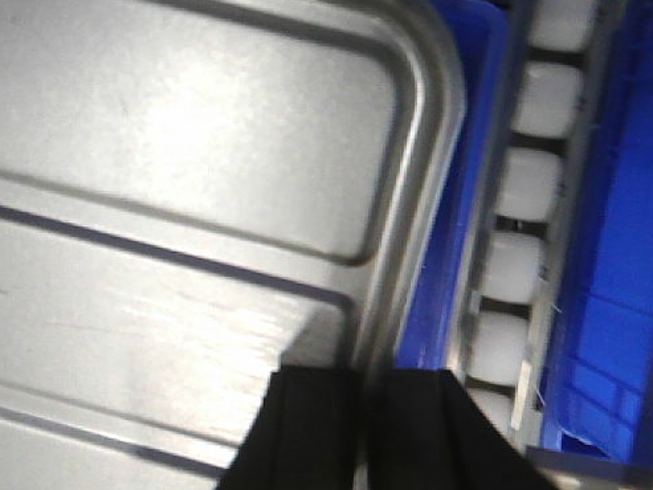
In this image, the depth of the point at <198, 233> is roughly 11.6 cm.
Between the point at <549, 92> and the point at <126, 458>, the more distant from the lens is the point at <549, 92>.
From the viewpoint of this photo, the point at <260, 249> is 11.5 cm away.
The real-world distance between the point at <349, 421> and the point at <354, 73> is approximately 5.8 cm.
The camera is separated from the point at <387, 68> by 11.0 cm.
